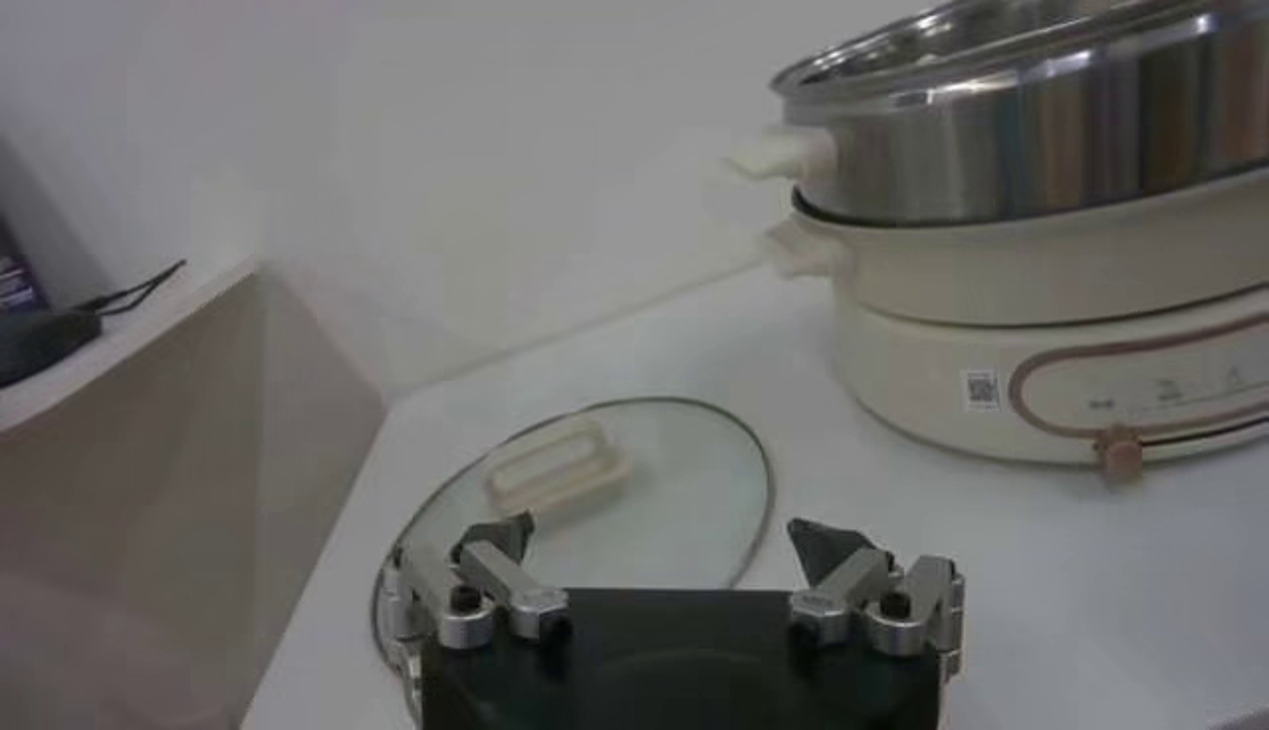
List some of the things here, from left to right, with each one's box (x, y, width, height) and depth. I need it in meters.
glass pot lid: [393, 397, 380, 192], 0.438 m
white electric cooker: [732, 0, 537, 478], 0.277 m
stainless steel steamer pot: [771, 0, 498, 226], 0.268 m

